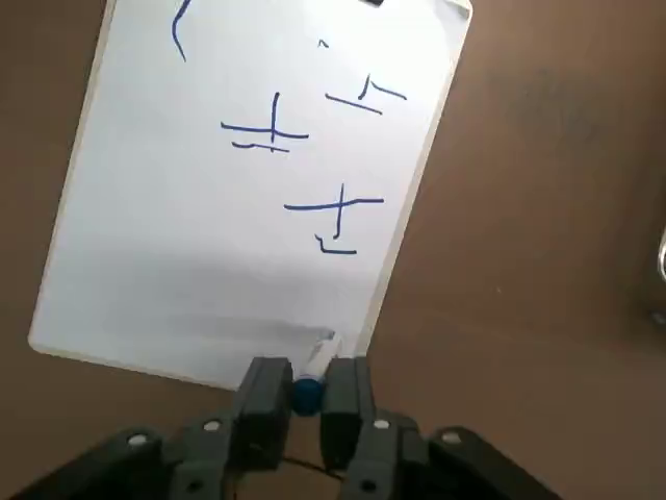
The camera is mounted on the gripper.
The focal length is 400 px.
**Question:** Find the depth of the paper at pixel x=238, y=186. In inches, please. Tell me briefly.
**Answer:** I'd estimate 10.5 inches.

**Question:** Say the depth of the surface at x=167, y=20. In inches, please. Tell me briefly.
**Answer:** About 9.6 inches from the camera.

**Question:** Depth to the surface at x=278, y=33, please. In inches, please. Tell me briefly.
**Answer:** About 10.1 inches from the camera.

**Question:** The surface at x=136, y=353 — depth, in inches? Tell me briefly.
**Answer:** The camera is 10.6 inches from the surface at x=136, y=353.

